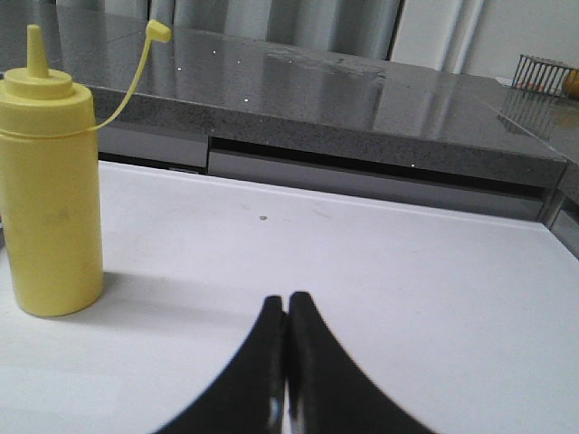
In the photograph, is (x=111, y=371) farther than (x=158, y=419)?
Yes

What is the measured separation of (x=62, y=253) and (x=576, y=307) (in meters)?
0.472

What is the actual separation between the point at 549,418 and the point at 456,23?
38.10 inches

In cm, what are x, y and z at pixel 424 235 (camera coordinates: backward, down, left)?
(-53.6, 3.5, -16.5)

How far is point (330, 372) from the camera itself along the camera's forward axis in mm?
78

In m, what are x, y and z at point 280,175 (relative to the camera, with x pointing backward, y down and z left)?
(-0.599, -0.041, 0.008)

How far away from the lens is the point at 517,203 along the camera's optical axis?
608 millimetres

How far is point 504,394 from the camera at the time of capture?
1.102 ft

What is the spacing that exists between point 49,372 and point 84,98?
0.179 m

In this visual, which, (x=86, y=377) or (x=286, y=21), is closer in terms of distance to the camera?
(x=86, y=377)

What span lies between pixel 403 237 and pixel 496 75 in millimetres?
795

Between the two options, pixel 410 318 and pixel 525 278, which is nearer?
pixel 410 318

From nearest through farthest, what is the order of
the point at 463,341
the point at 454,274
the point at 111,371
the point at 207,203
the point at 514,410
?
the point at 111,371 → the point at 514,410 → the point at 463,341 → the point at 454,274 → the point at 207,203

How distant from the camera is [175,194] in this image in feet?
1.750

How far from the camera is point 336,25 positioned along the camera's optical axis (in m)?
1.080

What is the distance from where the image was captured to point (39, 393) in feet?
0.916

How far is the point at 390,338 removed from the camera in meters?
0.370

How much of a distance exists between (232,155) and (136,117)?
0.126m

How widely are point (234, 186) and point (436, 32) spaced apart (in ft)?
2.508

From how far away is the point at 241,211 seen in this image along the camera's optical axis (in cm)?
52.1

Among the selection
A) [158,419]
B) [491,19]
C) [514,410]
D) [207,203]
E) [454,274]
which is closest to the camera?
[158,419]

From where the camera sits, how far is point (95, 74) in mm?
585

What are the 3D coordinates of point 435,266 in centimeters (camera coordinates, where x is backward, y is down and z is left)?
(-47.9, 6.4, -15.9)
